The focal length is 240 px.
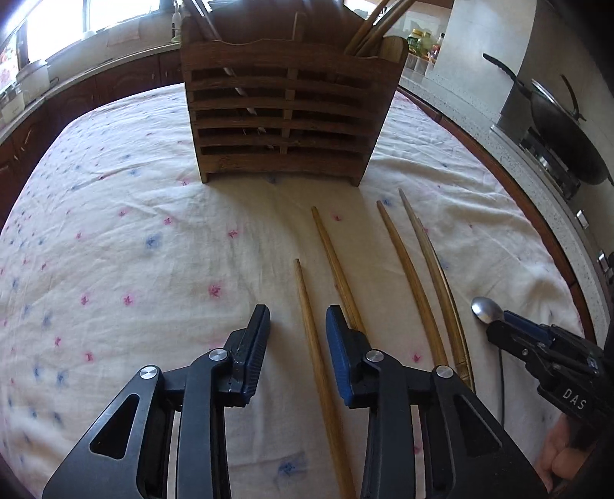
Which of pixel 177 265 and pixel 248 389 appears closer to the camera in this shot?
pixel 248 389

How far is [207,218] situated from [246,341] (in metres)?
0.10

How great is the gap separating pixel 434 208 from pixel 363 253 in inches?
4.36

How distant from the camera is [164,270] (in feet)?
0.43

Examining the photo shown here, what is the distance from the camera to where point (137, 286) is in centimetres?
12.3

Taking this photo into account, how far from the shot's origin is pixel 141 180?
0.18 metres

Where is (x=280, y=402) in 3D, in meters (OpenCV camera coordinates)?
(-0.007, 0.075, 0.101)

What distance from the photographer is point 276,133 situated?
0.16 m

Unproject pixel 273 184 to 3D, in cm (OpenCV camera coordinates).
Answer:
(-1.8, -5.5, 18.9)

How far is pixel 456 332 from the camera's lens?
0.426 feet

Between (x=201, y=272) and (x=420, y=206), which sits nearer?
(x=201, y=272)

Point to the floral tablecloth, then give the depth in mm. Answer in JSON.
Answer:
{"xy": [115, 230], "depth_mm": 143}

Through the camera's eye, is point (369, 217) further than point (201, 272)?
Yes

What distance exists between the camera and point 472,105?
1.666 feet

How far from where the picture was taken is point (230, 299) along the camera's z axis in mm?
129

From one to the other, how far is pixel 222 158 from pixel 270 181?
1.76 inches

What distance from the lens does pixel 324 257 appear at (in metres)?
0.15

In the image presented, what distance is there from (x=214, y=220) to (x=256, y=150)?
0.06 metres
